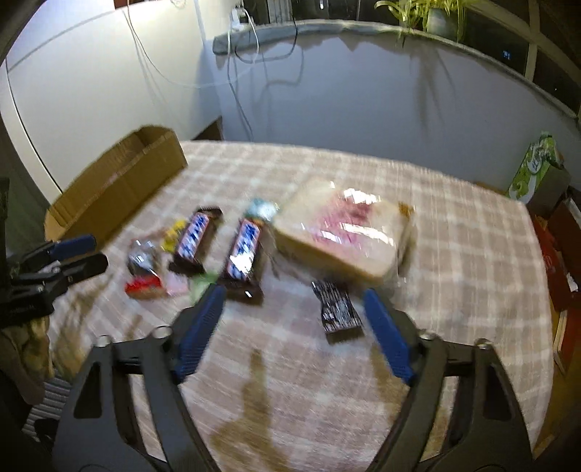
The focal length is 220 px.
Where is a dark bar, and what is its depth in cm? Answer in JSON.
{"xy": [338, 309], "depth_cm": 15.6}
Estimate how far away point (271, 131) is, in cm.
76.2
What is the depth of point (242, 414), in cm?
11.6
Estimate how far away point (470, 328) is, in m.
0.131
